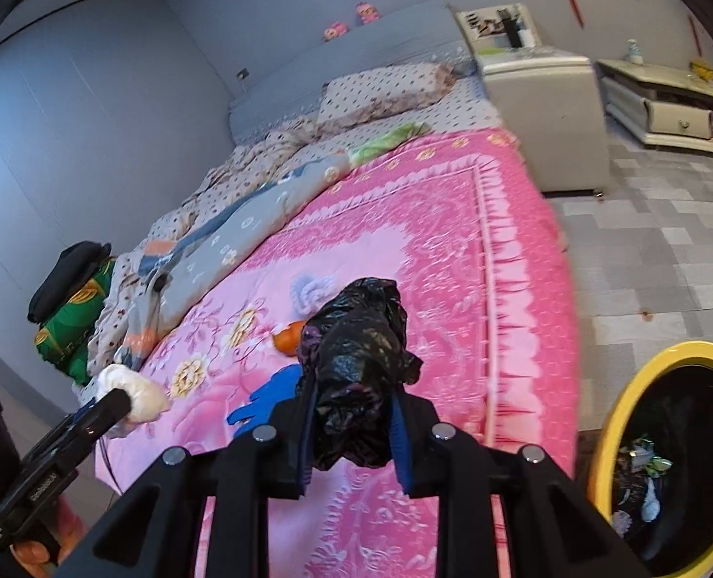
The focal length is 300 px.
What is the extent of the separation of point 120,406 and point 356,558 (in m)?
0.204

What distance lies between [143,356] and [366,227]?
0.621 metres

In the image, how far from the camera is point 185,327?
625 millimetres

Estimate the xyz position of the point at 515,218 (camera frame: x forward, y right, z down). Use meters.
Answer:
(0.360, 0.216, -0.097)

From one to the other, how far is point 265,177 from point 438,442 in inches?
63.93

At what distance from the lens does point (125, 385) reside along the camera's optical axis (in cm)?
14.7

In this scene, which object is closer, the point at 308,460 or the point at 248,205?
the point at 308,460

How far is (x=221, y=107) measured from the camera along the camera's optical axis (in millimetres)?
2154

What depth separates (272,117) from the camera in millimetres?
1994

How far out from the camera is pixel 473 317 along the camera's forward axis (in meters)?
0.294

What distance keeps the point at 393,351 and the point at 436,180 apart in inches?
19.38

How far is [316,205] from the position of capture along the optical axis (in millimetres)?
744

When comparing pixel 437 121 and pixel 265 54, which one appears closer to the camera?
pixel 437 121

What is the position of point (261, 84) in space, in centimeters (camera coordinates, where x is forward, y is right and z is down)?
(198.5, -77.5, -171.6)

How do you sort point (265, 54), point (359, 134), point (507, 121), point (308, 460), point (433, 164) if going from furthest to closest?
point (265, 54)
point (359, 134)
point (507, 121)
point (433, 164)
point (308, 460)

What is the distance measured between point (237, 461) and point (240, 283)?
24.98 inches

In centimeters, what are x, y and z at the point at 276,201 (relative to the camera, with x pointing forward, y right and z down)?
(82.2, -23.0, -25.6)

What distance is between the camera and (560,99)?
734mm

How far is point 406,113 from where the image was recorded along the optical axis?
1288 mm

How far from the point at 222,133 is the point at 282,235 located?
2.149 metres

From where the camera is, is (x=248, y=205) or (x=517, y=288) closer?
(x=517, y=288)

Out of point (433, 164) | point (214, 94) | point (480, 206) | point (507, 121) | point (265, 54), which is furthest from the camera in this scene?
point (214, 94)

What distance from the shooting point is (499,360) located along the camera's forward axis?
0.247 meters
